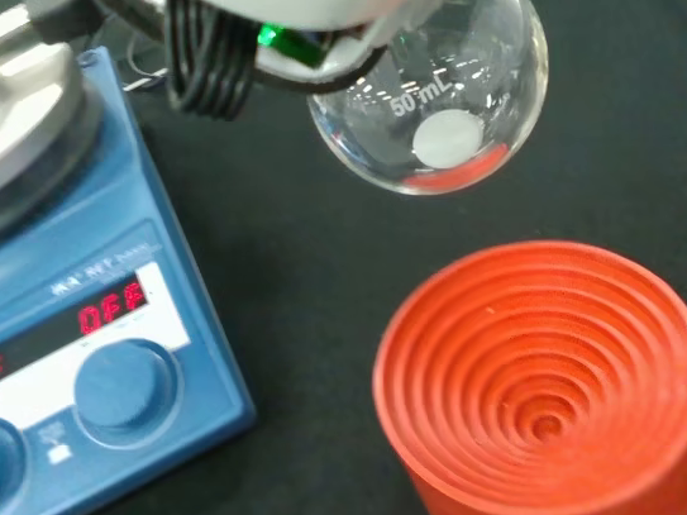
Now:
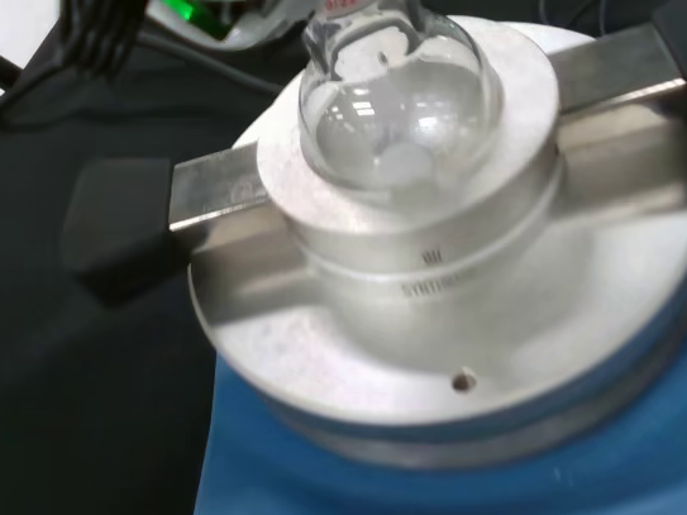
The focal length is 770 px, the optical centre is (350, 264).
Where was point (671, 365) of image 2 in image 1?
[82, 172]
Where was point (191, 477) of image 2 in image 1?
out of view
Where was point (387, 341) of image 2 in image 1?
out of view
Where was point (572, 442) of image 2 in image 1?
[28, 220]
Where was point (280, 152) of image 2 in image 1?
out of view
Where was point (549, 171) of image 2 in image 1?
out of view
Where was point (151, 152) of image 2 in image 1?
out of view
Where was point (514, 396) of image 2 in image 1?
out of view
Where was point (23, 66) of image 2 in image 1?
out of view
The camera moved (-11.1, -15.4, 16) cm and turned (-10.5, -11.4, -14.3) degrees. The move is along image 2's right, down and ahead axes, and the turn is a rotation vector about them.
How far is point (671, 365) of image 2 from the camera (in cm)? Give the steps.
Match in image 1: (82, 172)
Lens distortion: small
With the camera's turn undone = (82, 172) rotated by (10.5, 11.4, 14.3) degrees = (283, -13)
Parallax in x = 283 - 671 = -388 px
Pixels from centre = 283 - 350 = -67 px
Depth = (focal length * move right - pixels from centre * move ahead) / parallax = (770 * (-11.1) - (-67) * 16) / (-388) = (-8547 - (-1072)) / (-388) = -7475 / (-388) = 19.3 cm
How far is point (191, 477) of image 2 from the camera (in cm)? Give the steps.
Match in image 1: out of view, so can't triangulate
Estimated depth ≈ 28.6 cm
